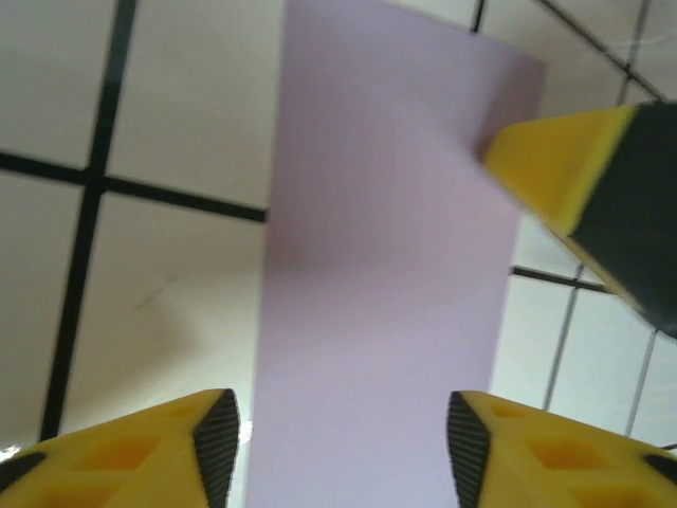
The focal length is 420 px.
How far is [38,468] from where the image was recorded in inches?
2.40

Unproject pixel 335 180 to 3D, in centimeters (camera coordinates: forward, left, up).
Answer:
(12.1, 0.0, 2.2)

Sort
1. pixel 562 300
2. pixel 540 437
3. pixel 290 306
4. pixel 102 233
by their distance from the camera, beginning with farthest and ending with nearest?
pixel 562 300
pixel 290 306
pixel 102 233
pixel 540 437

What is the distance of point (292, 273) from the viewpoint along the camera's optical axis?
0.12 meters

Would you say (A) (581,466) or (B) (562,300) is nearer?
(A) (581,466)

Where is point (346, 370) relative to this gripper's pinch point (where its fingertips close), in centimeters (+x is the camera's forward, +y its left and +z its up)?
(4.0, -0.2, -0.2)

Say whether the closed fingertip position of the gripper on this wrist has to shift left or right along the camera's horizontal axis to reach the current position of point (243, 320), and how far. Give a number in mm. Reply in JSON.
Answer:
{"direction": "left", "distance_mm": 26}

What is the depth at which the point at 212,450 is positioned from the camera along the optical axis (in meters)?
0.08

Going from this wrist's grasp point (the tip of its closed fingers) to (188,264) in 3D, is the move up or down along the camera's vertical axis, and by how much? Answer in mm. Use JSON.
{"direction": "up", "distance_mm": 32}

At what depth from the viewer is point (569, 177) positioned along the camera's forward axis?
4.31 inches

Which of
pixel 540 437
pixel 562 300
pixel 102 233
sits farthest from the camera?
pixel 562 300

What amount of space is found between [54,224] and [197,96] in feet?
0.14

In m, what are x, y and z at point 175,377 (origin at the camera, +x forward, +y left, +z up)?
(0.106, 0.041, -0.031)

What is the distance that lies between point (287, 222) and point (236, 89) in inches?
1.42

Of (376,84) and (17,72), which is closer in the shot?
(17,72)

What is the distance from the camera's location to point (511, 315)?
0.573 feet

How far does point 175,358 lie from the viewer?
0.345ft

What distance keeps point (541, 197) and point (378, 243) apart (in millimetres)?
48

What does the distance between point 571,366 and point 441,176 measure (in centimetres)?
13.3

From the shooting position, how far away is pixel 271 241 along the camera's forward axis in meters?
0.11

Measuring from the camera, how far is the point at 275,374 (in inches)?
4.76

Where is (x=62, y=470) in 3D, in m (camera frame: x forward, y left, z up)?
(0.061, 0.040, -0.031)

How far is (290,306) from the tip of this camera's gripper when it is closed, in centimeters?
3.6

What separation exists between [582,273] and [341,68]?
0.15 meters

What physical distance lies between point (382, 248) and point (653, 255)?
0.233ft

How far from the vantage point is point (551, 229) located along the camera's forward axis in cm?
11.8

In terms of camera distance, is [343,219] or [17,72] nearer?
[17,72]
